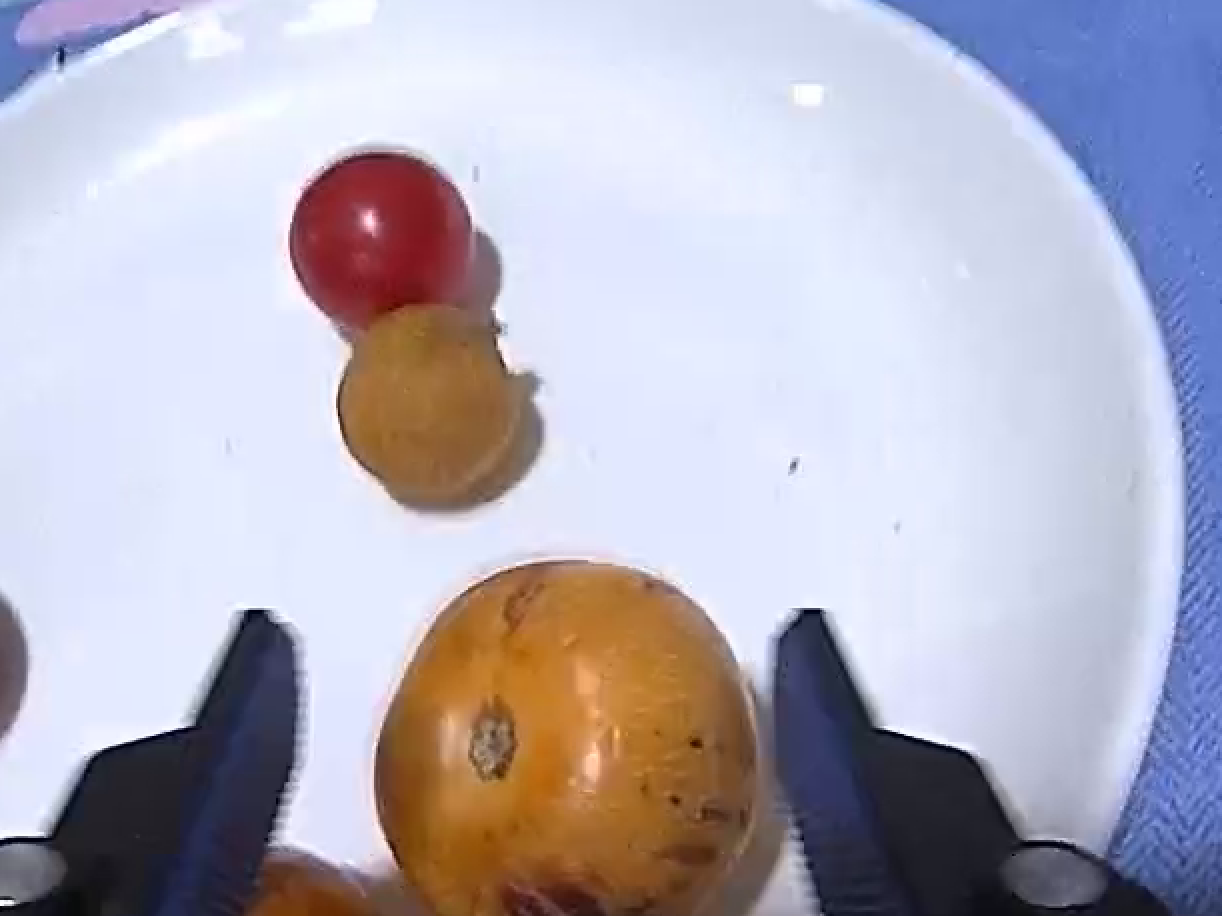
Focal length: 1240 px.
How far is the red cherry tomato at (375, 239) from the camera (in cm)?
20.7
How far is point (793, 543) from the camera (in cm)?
16.9
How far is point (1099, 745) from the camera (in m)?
0.110
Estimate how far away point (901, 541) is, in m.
0.162
